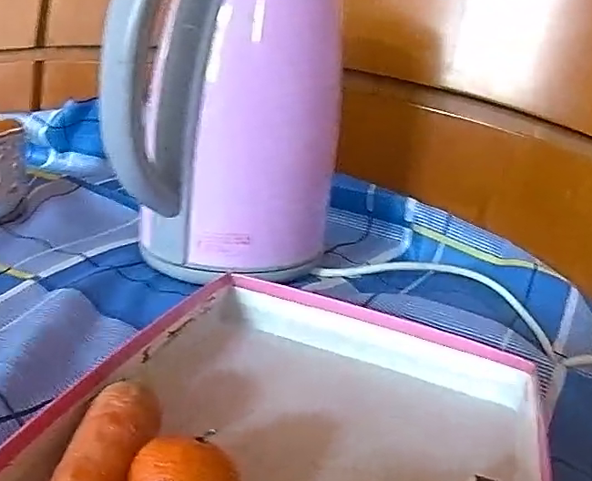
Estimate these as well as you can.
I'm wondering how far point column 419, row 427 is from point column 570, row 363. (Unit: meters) Estimated: 0.145 m.
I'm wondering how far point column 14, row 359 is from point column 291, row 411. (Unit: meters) Estimated: 0.144 m.
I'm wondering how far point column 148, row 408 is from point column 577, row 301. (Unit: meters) Estimated: 0.387 m.
